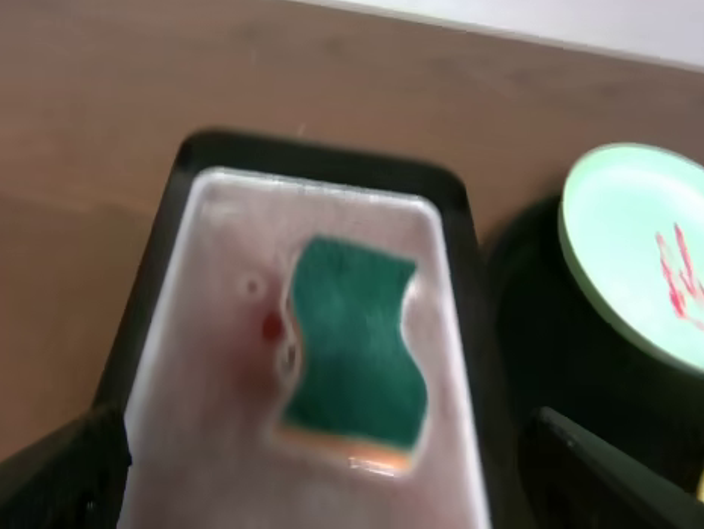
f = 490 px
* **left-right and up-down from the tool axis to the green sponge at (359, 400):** 17 mm to the right, 103 mm down
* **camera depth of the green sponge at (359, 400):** 249 mm
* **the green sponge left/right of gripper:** right
